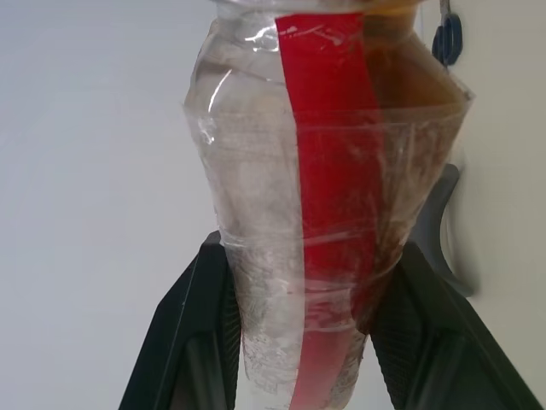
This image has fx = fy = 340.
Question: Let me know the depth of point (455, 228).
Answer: Estimated at 432 millimeters.

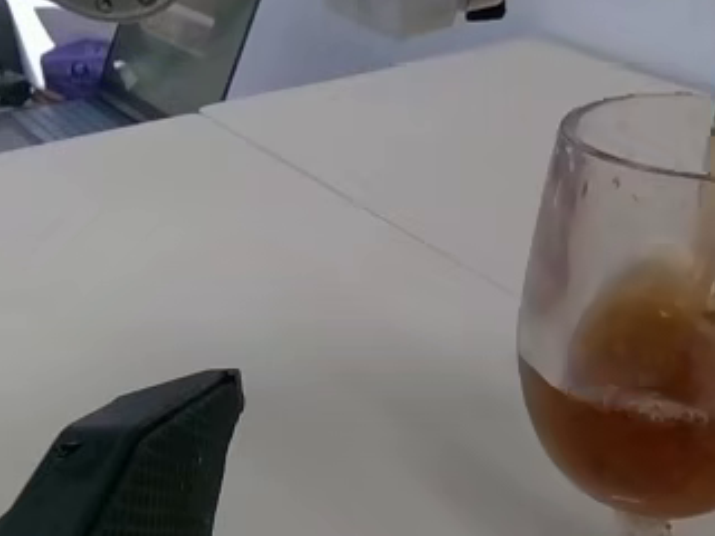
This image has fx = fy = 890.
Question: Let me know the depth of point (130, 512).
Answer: Estimated at 72 millimeters.

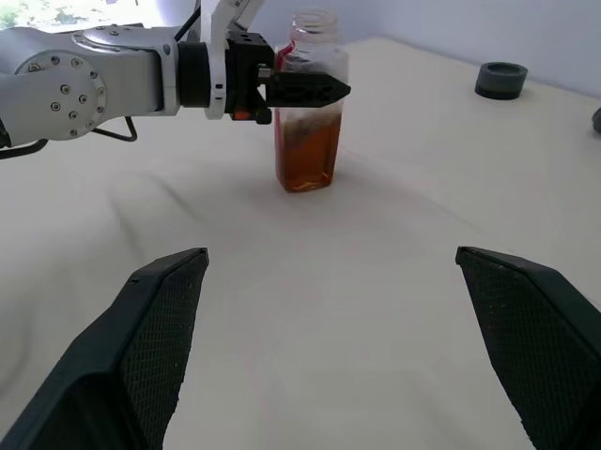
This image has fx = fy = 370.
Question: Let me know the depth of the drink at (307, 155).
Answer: Estimated at 342 millimeters.

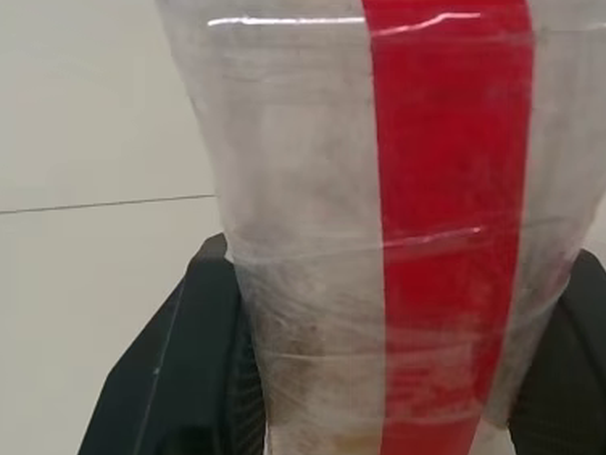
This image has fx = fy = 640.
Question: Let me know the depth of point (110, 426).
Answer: Estimated at 62 millimeters.

